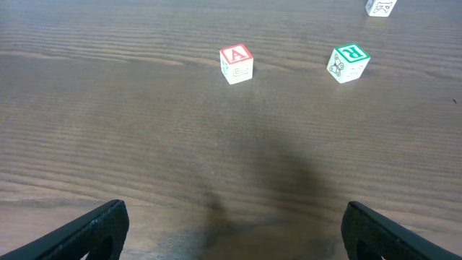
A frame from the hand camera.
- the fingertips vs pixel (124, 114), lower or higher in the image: lower
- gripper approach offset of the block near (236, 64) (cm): 19.1
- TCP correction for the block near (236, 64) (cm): 0.4 right; 2.4 up
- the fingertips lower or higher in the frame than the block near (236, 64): lower
